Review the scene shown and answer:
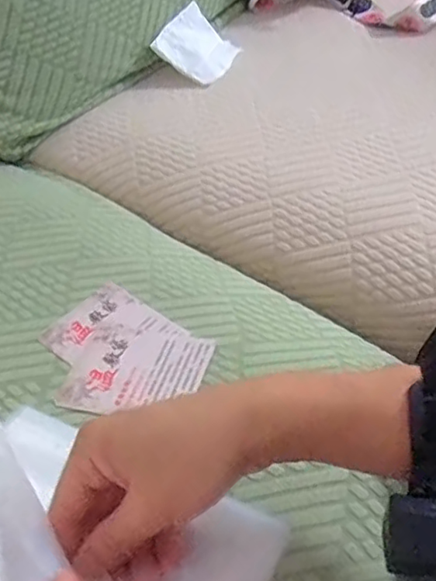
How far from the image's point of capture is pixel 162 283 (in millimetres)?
516

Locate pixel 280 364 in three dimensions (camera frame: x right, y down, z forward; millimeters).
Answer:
(46, 55, 447)

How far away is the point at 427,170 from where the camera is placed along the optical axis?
55.8 centimetres

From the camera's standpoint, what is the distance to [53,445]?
0.399 m

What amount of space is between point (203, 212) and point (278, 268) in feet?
0.316

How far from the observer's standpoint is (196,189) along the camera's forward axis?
1.954 ft

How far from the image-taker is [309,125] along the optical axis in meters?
0.632

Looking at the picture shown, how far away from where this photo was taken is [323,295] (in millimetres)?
525

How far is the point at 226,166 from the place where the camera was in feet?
1.979

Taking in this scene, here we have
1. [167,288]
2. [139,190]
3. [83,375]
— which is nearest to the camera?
[83,375]

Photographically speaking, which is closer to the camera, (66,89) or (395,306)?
(395,306)

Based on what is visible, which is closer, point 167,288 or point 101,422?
point 101,422

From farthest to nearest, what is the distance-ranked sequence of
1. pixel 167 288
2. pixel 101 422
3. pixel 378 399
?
pixel 167 288 → pixel 101 422 → pixel 378 399

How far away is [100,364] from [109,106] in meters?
0.361

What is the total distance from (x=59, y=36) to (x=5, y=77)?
0.071 meters

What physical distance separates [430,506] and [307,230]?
305mm

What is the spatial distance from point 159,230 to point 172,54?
243 mm

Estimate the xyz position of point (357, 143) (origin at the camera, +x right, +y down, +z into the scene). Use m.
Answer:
(0.138, -0.146, 0.600)

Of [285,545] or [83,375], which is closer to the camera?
[285,545]

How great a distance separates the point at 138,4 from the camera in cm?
68.9

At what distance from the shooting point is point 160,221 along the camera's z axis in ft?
1.970

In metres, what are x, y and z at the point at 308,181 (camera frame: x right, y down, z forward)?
(0.085, -0.103, 0.571)

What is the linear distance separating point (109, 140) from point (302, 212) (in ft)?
0.789
